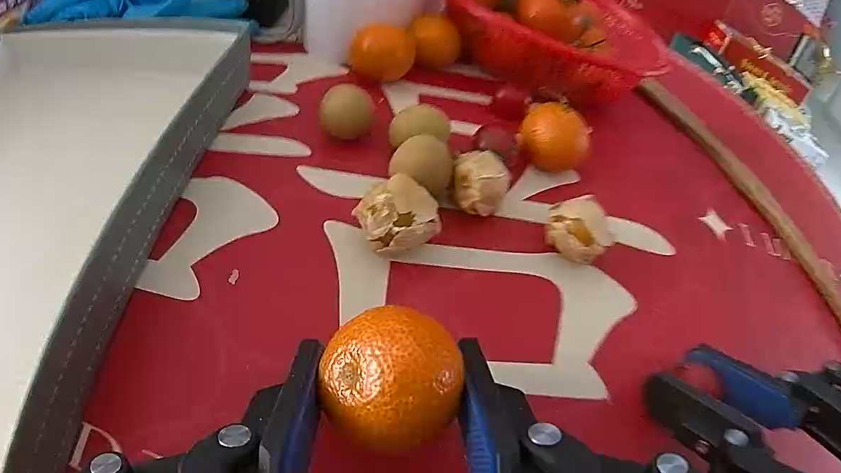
how wide the orange located at column 391, row 378 is? [cm] No need to be exact. Answer in JSON.
=> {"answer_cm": 3}
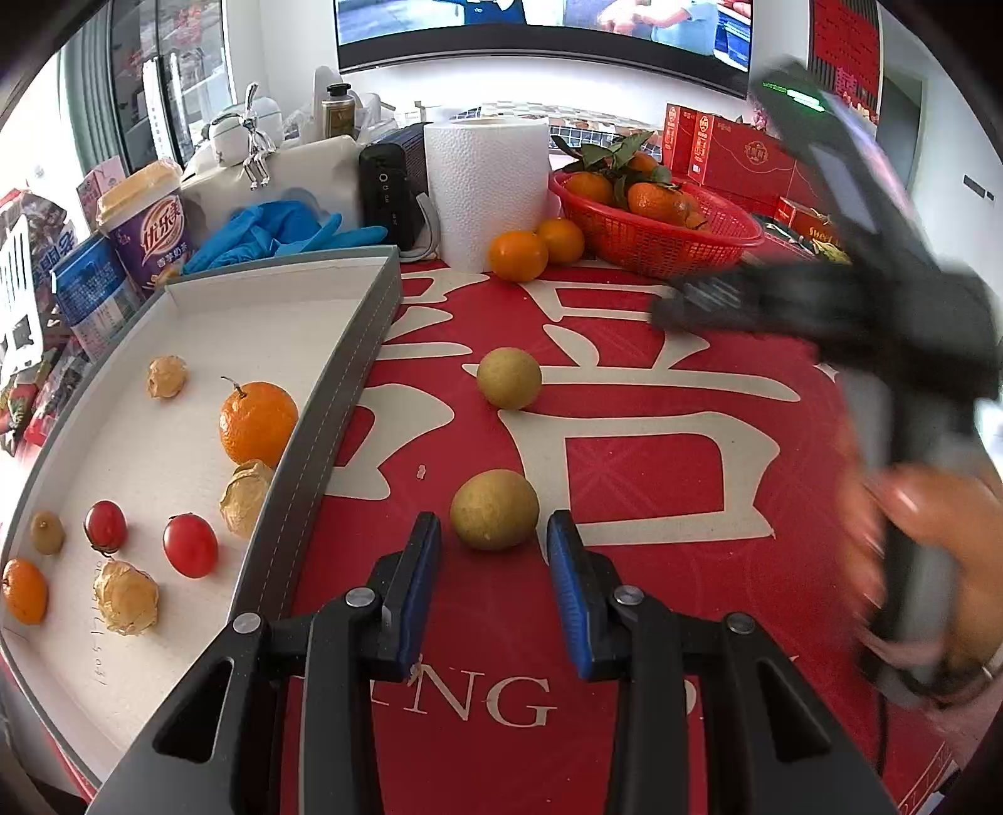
how wide the yellowish fruit located at column 496, row 510 is? [cm] No need to be exact. Answer in JSON.
=> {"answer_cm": 3}
